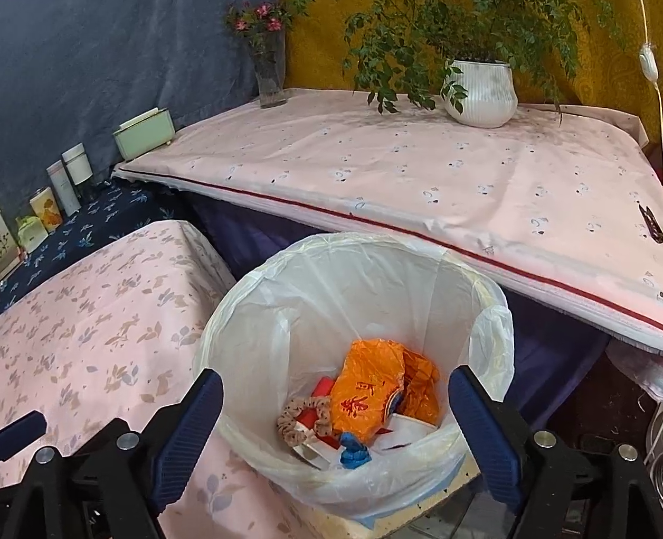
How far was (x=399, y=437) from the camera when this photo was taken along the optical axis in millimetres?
312

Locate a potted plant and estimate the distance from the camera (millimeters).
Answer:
[482, 96], 503 millimeters

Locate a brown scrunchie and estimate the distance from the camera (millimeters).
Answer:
(297, 421), 355 millimeters

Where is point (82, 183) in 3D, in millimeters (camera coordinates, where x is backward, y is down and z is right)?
(-832, -301, -831)

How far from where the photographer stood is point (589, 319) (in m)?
0.21

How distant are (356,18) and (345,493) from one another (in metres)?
0.68

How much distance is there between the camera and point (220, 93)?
3.541 feet

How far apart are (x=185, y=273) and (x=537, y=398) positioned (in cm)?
60.9

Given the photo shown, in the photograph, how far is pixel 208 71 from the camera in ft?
3.25

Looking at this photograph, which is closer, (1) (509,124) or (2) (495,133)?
(2) (495,133)

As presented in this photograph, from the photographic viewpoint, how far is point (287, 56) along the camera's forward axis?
103.6 centimetres

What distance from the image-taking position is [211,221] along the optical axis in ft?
2.85

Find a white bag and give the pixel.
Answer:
(282, 313)

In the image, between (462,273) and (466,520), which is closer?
(462,273)

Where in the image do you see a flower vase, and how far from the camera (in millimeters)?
(271, 80), 994 millimeters

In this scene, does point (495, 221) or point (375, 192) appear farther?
point (375, 192)

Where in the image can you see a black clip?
(654, 225)

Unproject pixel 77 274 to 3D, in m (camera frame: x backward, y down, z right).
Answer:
(-0.428, 0.002, -0.427)

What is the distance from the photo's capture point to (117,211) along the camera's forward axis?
2.333 ft

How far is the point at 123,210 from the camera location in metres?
0.71

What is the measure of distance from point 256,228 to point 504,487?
0.77 metres

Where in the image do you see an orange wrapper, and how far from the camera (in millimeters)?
(371,392), 351 millimeters

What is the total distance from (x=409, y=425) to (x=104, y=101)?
47.17 inches
